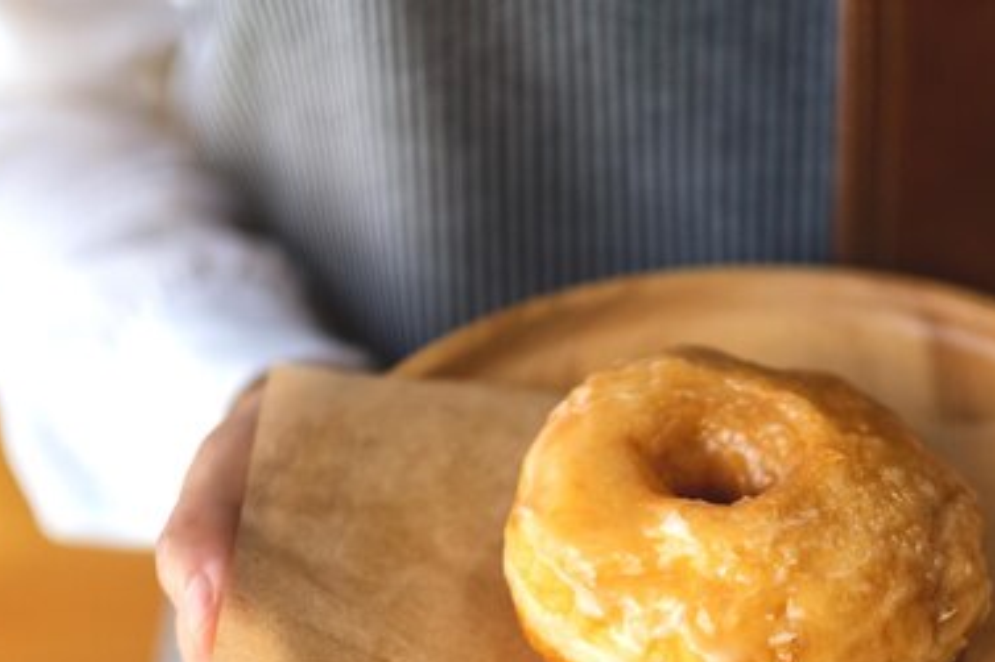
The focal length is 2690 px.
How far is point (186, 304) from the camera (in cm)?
61.8
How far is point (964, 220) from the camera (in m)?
0.618
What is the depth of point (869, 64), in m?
0.575
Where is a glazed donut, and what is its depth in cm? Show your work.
Pixel: (742, 549)
Edge pixels: (515, 497), (985, 607)
Size in the image = √((985 − 515)² + (607 − 497)²) = 483 px
True size ≈ 9.6 cm
Depth = focal length × true size / size in the image = 2690 × 9.6 / 483 = 53.5 cm
